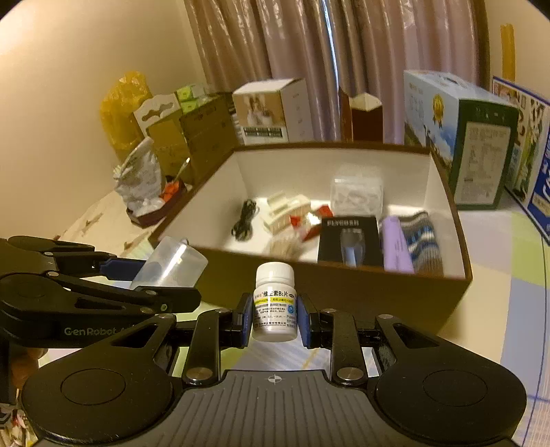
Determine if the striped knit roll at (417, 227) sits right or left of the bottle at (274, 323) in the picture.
right
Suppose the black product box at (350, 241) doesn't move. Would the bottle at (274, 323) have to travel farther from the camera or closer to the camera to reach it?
farther
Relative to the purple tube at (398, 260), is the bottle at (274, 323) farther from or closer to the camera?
closer
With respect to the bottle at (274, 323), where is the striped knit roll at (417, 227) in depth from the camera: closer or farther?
farther
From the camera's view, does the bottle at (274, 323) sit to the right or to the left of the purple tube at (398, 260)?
left
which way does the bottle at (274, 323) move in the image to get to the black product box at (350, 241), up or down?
up
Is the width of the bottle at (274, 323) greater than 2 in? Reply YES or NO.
NO
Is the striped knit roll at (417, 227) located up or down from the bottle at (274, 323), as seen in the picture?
up
